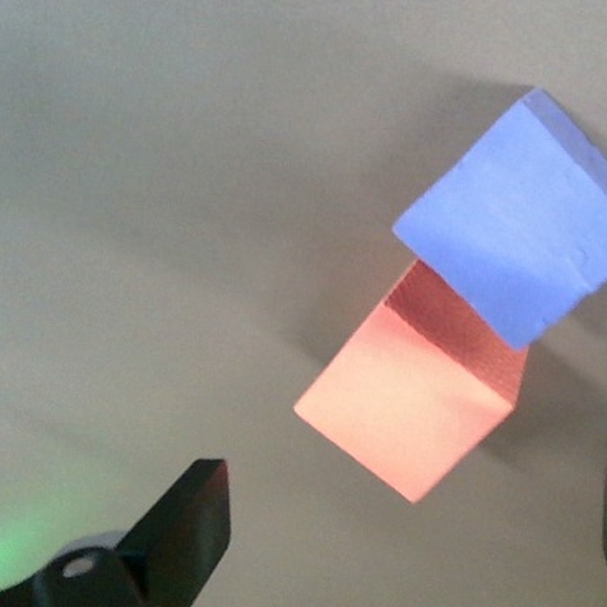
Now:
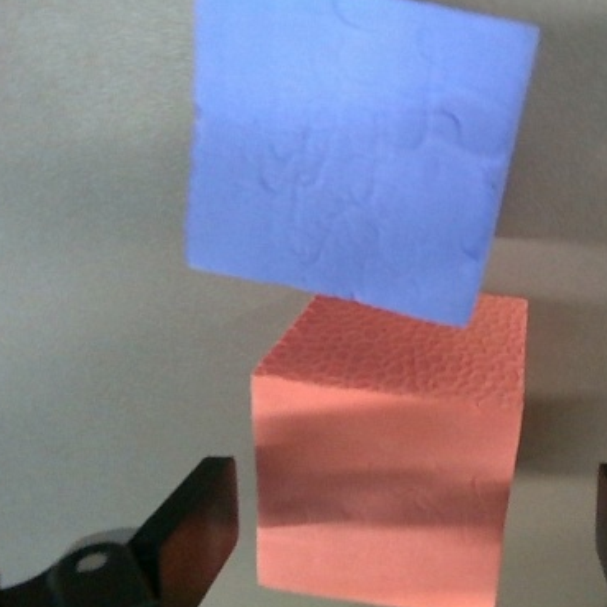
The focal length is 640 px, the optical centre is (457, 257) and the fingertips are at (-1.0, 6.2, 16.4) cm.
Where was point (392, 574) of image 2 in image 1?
[378, 448]
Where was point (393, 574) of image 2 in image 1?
[378, 448]
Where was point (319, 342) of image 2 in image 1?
[416, 299]
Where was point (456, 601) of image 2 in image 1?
[403, 482]
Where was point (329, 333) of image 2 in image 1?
[422, 295]
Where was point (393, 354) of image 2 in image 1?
[454, 332]
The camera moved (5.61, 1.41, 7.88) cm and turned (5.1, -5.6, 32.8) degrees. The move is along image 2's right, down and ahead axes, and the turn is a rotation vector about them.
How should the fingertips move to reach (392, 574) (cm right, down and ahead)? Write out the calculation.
In image 1: (378, 448)
Lens distortion: small
Corrected for the turn = (378, 448) rotated by (-5.1, 5.6, -32.8) degrees = (572, 504)
Disparity in x = 572 − 392 = 180 px
Pixels from centre = 572 − 457 = 115 px
Depth = (focal length × move right − pixels from centre × move ahead) / disparity = (640 × 5.61 − 115 × 7.88) / 180 = (3590.4 − 906.2) / 180 = 2684.2 / 180 = 14.9 cm
Right of the camera = (x − centre x) × depth / focal length = (392 − 457) × 14.9 / 640 = -1.5 cm
Down from the camera = (y − centre y) × depth / focal length = (574 − 257) × 14.9 / 640 = 7.4 cm
From the fingertips = (right, down, depth) − fingertips = (-1.5, 7.4, 14.9) − (-1.0, 6.2, 16.4) = (-0.5, 1.2, -1.5) cm
Between the fingers? maybe
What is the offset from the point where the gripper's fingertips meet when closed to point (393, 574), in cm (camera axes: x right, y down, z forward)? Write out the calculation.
In image 1: (378, 448)
Lens distortion: small
Corrected for the turn = (378, 448) rotated by (-5.1, 5.6, -32.8) degrees = (572, 504)
Disparity in x = 572 − 393 = 179 px
Pixels from centre = 572 − 457 = 115 px
Depth = (focal length × move right − pixels from centre × move ahead) / disparity = (640 × 5.61 − 115 × 7.88) / 179 = (3590.4 − 906.2) / 179 = 2684.2 / 179 = 15.0 cm
Right of the camera = (x − centre x) × depth / focal length = (393 − 457) × 15.0 / 640 = -1.5 cm
Down from the camera = (y − centre y) × depth / focal length = (574 − 257) × 15.0 / 640 = 7.4 cm
From the fingertips = (right, down, depth) − fingertips = (-1.5, 7.4, 15.0) − (-1.0, 6.2, 16.4) = (-0.5, 1.2, -1.4) cm
Between the fingers? maybe
